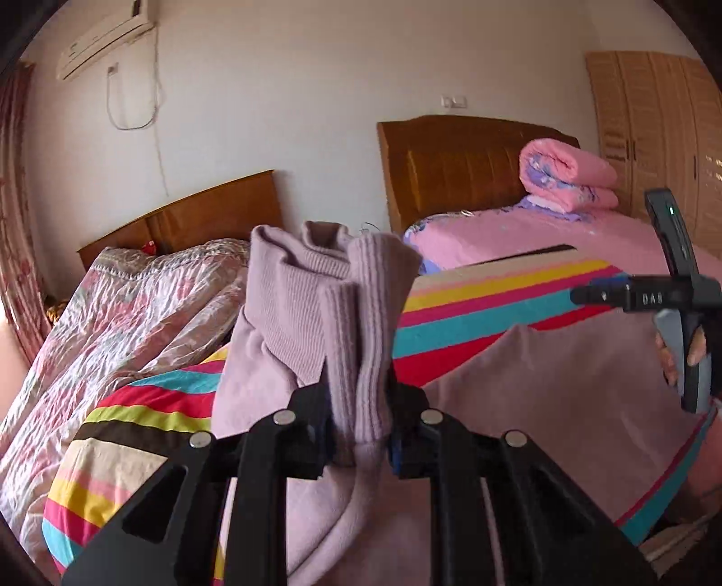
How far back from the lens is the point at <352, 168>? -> About 145.7 cm.
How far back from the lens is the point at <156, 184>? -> About 121.7 cm.
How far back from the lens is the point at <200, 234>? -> About 137.1 cm.
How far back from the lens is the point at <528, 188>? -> About 143.0 cm.
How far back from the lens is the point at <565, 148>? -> About 105.3 cm.
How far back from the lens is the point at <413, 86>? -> About 129.3 cm.
